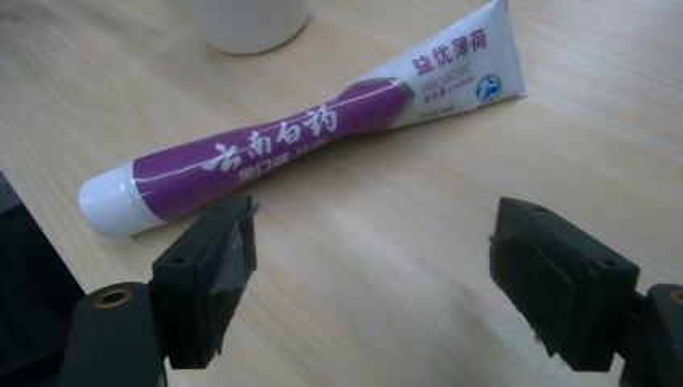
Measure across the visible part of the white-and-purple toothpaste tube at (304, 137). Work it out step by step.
True span ~ 19.0 cm
Edges: (96, 230), (515, 45)
Span in the image = sqrt((515 - 96)**2 + (230 - 45)**2) = 458 px
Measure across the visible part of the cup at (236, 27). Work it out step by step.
True span ~ 5.9 cm
Edges: (198, 27), (302, 27)
Span in the image = 302 - 198 = 104 px
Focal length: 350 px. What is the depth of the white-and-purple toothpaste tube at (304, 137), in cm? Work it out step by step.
Distance = focal length * true span / span in the image = 350 * 19.0 / 458 = 14.5 cm
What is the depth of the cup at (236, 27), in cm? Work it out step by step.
Distance = focal length * true span / span in the image = 350 * 5.9 / 104 = 19.9 cm
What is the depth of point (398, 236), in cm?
13.9
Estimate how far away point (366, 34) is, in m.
0.21
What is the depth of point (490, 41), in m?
0.15
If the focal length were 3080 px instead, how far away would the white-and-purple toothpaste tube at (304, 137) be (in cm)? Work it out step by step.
Distance = focal length * true span / span in the image = 3080 * 19.0 / 458 = 127.8 cm
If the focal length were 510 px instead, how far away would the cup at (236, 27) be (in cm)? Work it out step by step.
Distance = focal length * true span / span in the image = 510 * 5.9 / 104 = 28.9 cm
